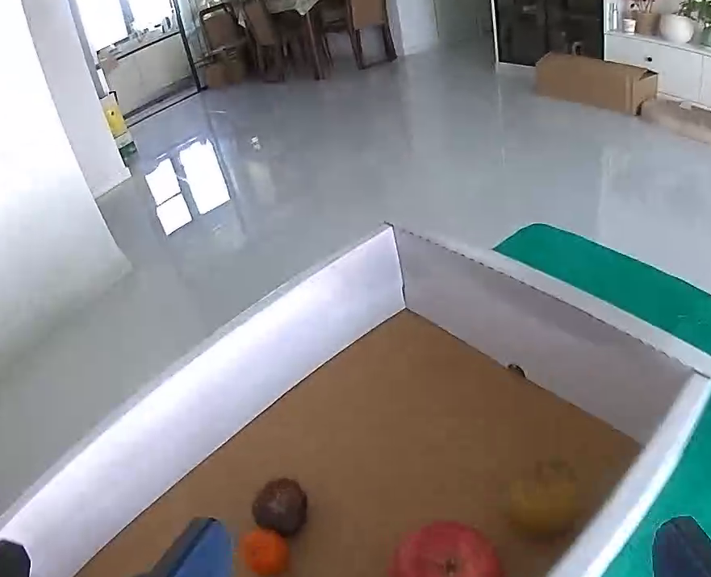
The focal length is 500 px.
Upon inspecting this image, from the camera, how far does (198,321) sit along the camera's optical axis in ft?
5.23

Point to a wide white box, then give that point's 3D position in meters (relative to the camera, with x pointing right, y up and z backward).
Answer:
(240, 339), at (-0.093, -0.039, -0.394)

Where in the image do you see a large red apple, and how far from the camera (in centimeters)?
(447,574), 23.2 centimeters

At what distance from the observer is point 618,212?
62.60 inches

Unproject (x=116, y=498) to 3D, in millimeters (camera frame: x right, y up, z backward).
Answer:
(-208, -162, -357)

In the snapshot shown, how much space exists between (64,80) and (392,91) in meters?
2.13

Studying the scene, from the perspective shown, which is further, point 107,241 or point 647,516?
point 107,241

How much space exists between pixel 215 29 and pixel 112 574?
16.938 feet

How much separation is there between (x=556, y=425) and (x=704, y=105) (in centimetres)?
263.2

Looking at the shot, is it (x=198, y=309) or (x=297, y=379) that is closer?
(x=297, y=379)

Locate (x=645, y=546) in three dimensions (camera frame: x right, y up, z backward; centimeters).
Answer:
(18.9, -16.7, -25.5)

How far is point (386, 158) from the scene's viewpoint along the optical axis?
2.28 m

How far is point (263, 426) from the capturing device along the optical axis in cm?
41.7

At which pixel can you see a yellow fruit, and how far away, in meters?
(544, 496), 0.274 meters

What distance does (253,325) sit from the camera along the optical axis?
0.40m

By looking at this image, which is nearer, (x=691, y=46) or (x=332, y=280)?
(x=332, y=280)

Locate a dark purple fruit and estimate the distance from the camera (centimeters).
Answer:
(280, 506), 32.7 centimeters

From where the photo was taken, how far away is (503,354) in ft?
1.30

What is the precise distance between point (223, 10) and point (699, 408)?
5353mm

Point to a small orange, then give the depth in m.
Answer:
(265,553), 0.301 m

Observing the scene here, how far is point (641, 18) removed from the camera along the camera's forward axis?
2198mm

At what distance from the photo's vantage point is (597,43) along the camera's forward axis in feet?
8.06
